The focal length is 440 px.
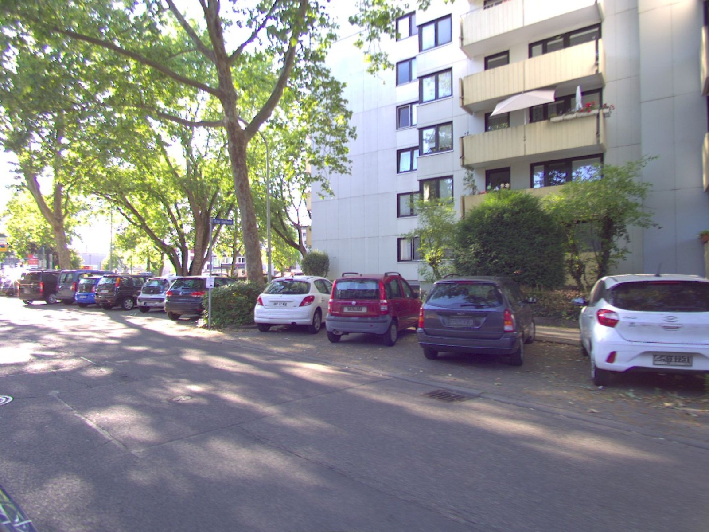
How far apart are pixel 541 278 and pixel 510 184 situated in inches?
507

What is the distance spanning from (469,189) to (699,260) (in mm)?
10780

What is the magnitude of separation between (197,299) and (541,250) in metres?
10.8

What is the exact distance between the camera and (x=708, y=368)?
5.31 m

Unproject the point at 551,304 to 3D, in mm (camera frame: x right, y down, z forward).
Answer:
(5275, 1000, 12057)

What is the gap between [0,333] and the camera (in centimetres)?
1284

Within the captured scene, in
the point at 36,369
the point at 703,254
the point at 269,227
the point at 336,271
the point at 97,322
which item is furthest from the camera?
the point at 336,271

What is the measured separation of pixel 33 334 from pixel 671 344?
15.2 m

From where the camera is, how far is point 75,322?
17.0 m

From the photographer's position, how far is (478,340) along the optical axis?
22.7ft

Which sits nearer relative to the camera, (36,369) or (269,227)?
(36,369)

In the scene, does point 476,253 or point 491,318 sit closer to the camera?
point 491,318

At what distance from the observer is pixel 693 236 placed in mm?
13315

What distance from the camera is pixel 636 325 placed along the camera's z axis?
5.71 m

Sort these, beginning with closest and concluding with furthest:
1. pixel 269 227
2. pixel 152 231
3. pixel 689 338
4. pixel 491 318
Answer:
1. pixel 689 338
2. pixel 491 318
3. pixel 269 227
4. pixel 152 231

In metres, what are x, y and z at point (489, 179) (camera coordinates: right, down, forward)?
(6.68, -4.16, 22.21)

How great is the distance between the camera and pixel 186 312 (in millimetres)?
14202

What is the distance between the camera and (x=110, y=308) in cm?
1840

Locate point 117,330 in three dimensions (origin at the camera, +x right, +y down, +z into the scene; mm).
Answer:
(-7668, 2041, 14011)

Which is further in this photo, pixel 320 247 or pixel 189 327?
pixel 320 247

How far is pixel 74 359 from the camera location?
881 cm

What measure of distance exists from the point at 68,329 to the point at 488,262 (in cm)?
1361

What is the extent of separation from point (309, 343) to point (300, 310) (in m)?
0.84
